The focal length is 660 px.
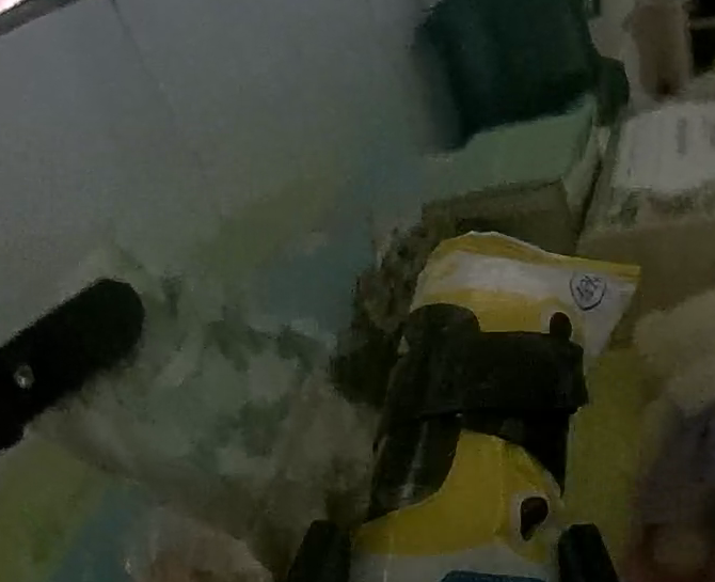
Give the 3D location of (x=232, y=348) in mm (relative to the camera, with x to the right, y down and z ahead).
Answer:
(-32, 14, 166)

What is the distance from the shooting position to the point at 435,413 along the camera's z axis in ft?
0.379

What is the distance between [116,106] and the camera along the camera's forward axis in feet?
1.716

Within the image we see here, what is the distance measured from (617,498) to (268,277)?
1.087 ft

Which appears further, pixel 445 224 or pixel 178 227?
pixel 178 227

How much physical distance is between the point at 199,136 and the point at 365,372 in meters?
0.441

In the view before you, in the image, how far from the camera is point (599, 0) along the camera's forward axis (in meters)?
1.207

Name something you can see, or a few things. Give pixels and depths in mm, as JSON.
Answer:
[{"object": "yellow-and-white packet", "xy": [474, 493], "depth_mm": 104}]

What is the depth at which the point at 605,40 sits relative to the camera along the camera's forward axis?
4.029ft

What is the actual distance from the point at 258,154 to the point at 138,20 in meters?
0.197

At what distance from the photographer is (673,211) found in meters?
0.216

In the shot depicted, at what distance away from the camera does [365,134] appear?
2.829ft

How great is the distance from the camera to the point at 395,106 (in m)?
0.948

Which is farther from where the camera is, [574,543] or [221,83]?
[221,83]

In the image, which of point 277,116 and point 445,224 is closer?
point 445,224

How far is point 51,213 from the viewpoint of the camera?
462 millimetres

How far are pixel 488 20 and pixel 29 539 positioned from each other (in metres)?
0.939

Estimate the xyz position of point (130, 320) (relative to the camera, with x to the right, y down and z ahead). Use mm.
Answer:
(-57, 6, 158)
